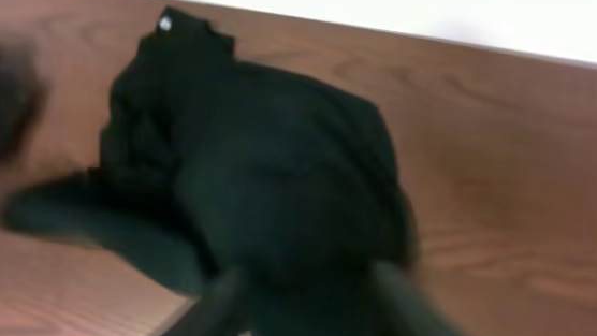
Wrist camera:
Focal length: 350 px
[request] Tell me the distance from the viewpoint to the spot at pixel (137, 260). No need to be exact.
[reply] 44cm
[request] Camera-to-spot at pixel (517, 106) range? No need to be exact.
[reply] 49cm
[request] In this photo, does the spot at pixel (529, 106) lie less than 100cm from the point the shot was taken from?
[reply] yes
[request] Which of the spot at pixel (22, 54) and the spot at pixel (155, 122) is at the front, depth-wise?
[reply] the spot at pixel (155, 122)
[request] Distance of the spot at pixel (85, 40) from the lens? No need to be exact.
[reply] 60cm
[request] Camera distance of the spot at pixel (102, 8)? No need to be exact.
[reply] 62cm
